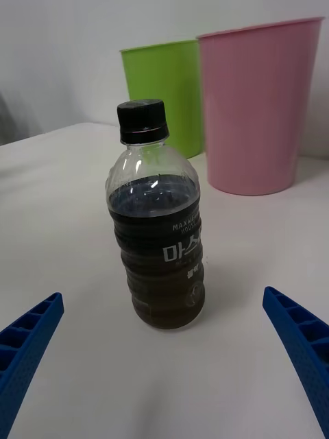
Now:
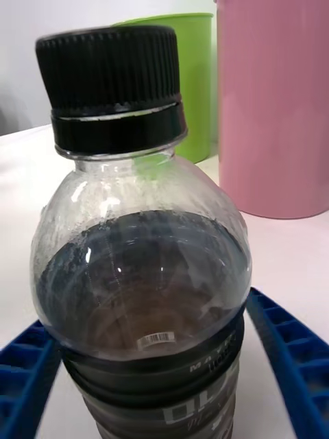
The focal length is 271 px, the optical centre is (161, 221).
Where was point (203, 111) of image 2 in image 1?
[194, 115]
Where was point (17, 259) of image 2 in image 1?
[58, 228]
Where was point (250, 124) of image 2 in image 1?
[224, 125]
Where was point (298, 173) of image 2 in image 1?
[260, 160]
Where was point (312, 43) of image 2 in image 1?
[260, 71]
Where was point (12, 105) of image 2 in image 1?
[23, 113]
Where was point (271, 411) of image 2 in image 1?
[230, 293]
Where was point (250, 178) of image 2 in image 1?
[227, 165]
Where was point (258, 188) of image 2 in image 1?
[233, 172]
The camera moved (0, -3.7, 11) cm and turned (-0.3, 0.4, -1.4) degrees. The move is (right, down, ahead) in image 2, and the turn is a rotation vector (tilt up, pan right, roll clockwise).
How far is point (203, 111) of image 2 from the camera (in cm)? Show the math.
Same point in image 1: (194, 115)
Lens distortion: small
Corrected for the turn = (194, 115) rotated by (0.3, -0.4, 1.4) degrees = (195, 114)
Disparity in x = 195 − 203 = -8 px, too small to triangulate
Depth ≈ 44.6 cm
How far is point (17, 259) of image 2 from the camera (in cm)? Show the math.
Same point in image 1: (58, 228)
Lens distortion: small
Corrected for the turn = (58, 228) rotated by (0.3, -0.4, 1.4) degrees = (56, 224)
Disparity in x = 56 − 17 = 39 px
Pixels from centre = 56 − 161 = -105 px
Depth = (focal length × move right − pixels from centre × move ahead) / disparity = (271 × 0 − (-105) × 11) / 39 = (0 − (-1155)) / 39 = 1155 / 39 = 29.6 cm
